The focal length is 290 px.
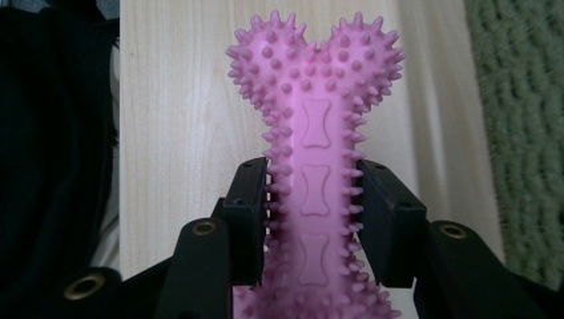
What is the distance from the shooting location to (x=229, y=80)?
0.637 ft

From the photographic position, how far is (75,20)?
1.016 ft

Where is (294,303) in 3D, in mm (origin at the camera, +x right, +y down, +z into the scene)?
(3, 36, 73)

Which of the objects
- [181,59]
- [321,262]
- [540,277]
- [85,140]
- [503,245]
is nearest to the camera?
[321,262]

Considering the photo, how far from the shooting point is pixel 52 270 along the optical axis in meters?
0.232

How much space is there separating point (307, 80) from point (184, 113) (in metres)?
0.139

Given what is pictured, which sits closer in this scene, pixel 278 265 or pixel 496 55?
pixel 278 265

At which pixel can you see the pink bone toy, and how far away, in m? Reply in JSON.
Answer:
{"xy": [317, 173], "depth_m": 0.074}

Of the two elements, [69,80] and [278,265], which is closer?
[278,265]

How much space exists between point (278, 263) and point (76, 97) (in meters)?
0.293

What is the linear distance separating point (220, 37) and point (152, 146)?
8.8 cm

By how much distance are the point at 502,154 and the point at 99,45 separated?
0.358 metres

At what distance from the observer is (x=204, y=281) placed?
0.050m

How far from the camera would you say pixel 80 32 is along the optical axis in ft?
0.982

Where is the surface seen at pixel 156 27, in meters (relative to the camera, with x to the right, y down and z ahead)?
(-0.089, -0.094, 0.205)

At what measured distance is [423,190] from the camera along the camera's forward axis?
0.173 meters

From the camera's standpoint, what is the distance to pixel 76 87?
0.915 feet

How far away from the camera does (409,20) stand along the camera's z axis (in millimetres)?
191
